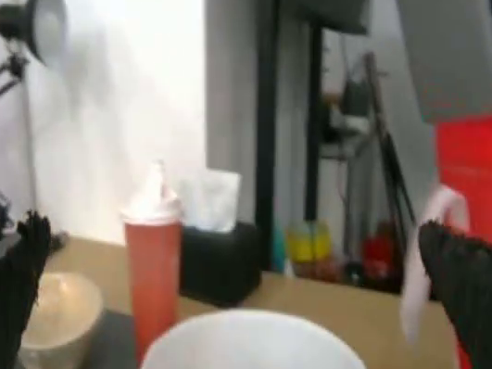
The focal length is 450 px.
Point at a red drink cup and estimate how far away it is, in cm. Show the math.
Pixel: (151, 218)
Opposite edges: (129, 266), (179, 261)
Size in the image = sqrt((179 - 129)^2 + (266 - 261)^2) = 50 px
Physical size ≈ 6.7 cm
Depth = focal length * physical size / size in the image = 450 * 6.7 / 50 = 60.3 cm
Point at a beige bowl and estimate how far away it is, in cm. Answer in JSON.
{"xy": [68, 311], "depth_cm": 74.1}
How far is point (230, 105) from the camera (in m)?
1.078
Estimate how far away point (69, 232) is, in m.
1.223
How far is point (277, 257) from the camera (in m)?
1.211
